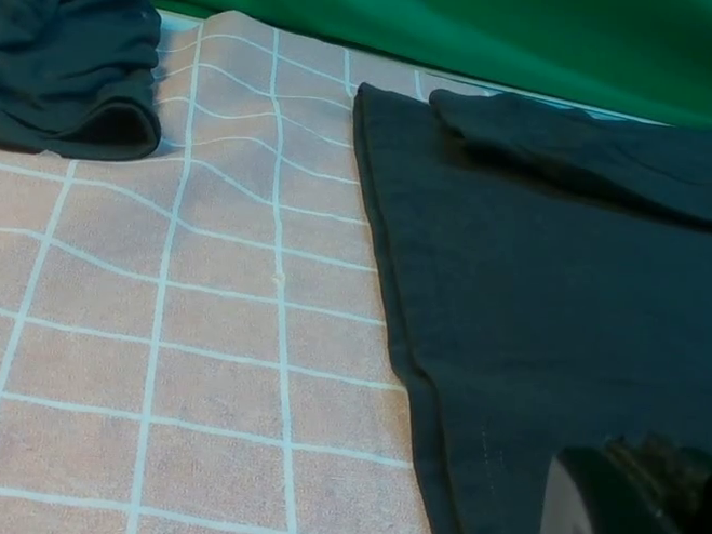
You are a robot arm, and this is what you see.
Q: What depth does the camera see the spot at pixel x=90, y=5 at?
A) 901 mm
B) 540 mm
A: B)
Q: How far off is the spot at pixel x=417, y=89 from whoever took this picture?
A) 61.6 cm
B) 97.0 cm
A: A)
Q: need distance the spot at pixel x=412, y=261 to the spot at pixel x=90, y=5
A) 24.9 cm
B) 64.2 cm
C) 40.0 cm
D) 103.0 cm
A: A)
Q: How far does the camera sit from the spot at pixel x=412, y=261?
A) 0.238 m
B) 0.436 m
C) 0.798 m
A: B)
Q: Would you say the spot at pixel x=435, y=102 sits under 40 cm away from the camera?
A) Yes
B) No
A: B)
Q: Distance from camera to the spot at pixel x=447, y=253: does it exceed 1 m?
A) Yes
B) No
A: B)
